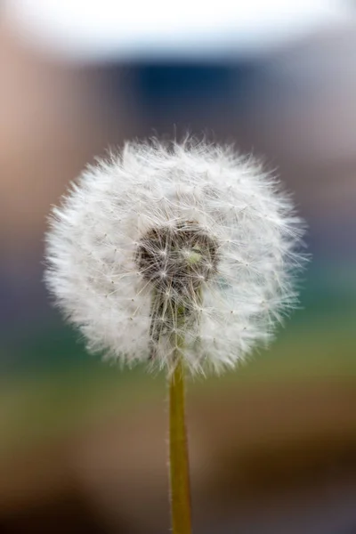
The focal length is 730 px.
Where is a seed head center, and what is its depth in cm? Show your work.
Position in the image: (177, 256)
Endpoints: (135, 259), (217, 254)
Size in pixels = √((217 − 135)² + (259 − 254)²) = 82 px
True size ≈ 1.4 cm
Distance = focal length × true size ÷ size in pixels = 730 × 1.4 ÷ 82 = 12.5 cm
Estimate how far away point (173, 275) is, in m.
0.121
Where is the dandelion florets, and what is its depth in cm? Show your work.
Position in the image: (175, 254)
Endpoints: (47, 253), (302, 256)
Size in pixels = √((302 − 47)² + (256 − 253)²) = 255 px
True size ≈ 4.5 cm
Distance = focal length × true size ÷ size in pixels = 730 × 4.5 ÷ 255 = 12.9 cm
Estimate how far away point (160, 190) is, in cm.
12.7
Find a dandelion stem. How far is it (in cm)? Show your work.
Position in the image: (178, 450)
Endpoints: (178, 340), (182, 532)
Size in pixels = √((182 − 178)² + (532 − 340)²) = 192 px
True size ≈ 3.3 cm
Distance = focal length × true size ÷ size in pixels = 730 × 3.3 ÷ 192 = 12.5 cm
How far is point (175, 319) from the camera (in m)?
0.123
